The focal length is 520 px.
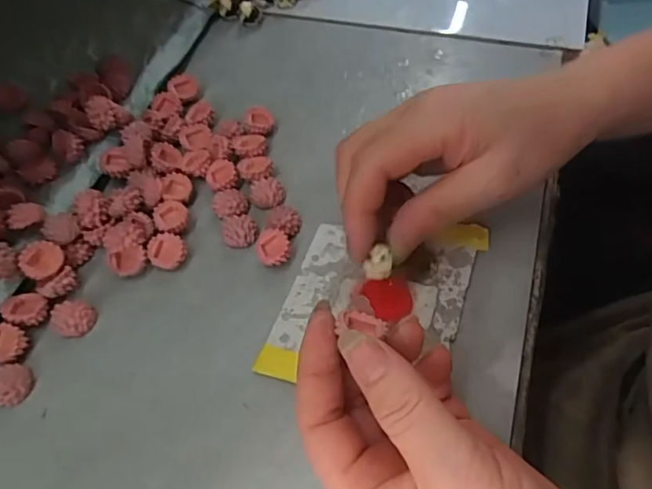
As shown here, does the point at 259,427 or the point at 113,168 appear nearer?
the point at 259,427

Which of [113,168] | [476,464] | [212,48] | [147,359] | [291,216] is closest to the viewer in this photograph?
[476,464]

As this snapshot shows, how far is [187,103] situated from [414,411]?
0.922 ft

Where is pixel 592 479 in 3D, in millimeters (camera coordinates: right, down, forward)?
(189, 167, 347)

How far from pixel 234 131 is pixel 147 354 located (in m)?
0.151

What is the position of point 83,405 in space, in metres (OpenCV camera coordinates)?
(-0.115, 0.077, 0.263)

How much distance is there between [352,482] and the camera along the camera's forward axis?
0.181 m

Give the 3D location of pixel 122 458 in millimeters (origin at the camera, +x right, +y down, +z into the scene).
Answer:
(-91, 97, 244)

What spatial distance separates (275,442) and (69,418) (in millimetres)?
100

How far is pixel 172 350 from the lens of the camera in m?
0.273

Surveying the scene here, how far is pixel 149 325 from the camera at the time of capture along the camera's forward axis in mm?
284

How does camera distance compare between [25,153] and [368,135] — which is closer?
[368,135]

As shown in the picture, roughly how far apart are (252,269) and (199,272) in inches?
1.16

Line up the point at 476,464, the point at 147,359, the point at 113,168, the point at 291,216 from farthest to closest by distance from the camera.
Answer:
the point at 113,168, the point at 291,216, the point at 147,359, the point at 476,464

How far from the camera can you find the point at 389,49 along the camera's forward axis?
0.389m

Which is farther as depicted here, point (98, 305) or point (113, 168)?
point (113, 168)

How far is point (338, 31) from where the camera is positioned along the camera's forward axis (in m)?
0.409

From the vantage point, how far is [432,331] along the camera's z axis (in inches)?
10.14

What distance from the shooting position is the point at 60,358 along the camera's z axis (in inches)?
11.03

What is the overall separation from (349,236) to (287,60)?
20.9cm

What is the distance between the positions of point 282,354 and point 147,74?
232 mm

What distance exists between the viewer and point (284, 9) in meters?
0.427

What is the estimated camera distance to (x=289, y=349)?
0.261 m
